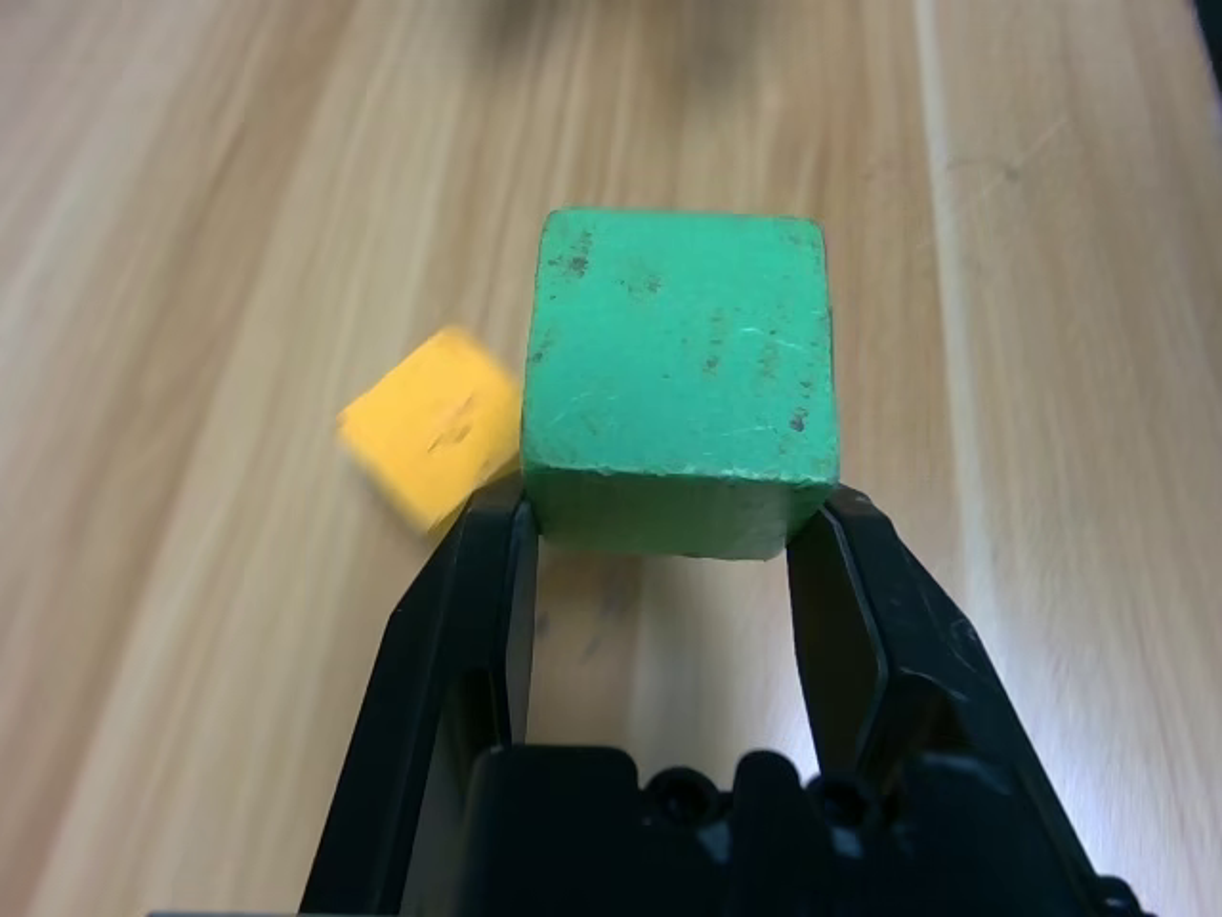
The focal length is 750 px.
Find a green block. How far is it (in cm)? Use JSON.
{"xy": [680, 434], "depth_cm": 9.1}
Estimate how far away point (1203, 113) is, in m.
0.238
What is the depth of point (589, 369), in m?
0.094
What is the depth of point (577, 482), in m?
0.094
